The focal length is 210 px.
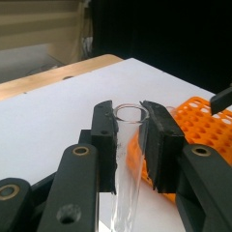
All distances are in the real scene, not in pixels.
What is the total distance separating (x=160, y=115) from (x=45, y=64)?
219.3cm

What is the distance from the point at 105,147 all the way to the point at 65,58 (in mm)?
2166

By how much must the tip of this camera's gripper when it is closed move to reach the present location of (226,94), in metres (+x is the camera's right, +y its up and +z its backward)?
(0.137, 0.030, -0.162)

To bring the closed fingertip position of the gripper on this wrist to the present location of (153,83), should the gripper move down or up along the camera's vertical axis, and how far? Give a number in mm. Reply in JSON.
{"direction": "up", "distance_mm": 91}

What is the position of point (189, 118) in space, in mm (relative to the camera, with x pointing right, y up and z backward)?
(131, -4, -385)

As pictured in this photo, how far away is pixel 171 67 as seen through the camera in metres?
1.304

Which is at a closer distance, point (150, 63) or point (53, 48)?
point (150, 63)

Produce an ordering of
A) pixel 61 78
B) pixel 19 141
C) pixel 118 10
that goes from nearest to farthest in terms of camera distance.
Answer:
pixel 19 141
pixel 61 78
pixel 118 10

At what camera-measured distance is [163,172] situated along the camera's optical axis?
3.30 inches

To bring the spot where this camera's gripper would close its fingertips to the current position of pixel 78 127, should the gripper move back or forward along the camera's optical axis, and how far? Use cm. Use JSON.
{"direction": "forward", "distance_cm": 28.5}

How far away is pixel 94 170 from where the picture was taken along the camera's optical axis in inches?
2.50

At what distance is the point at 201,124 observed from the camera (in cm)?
37.6

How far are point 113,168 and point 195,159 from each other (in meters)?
0.032

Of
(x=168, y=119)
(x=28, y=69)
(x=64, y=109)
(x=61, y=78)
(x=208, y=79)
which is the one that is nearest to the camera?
(x=168, y=119)

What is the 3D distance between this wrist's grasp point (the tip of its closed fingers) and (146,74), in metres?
0.531

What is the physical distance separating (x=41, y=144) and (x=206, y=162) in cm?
31.9

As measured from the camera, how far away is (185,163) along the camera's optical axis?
73 mm

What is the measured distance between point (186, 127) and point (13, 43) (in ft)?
5.163

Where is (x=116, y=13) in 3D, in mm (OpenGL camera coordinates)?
(2, 703, -1429)

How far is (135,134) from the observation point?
8.9 cm

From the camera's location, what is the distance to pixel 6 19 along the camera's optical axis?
1.412m

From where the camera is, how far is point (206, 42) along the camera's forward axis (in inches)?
43.44

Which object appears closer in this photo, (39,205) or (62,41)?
(39,205)

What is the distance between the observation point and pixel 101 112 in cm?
9.7

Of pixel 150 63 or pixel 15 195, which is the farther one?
pixel 150 63

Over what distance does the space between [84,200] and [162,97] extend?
497 mm

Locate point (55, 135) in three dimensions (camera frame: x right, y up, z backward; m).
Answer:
(-0.108, -0.035, -0.369)
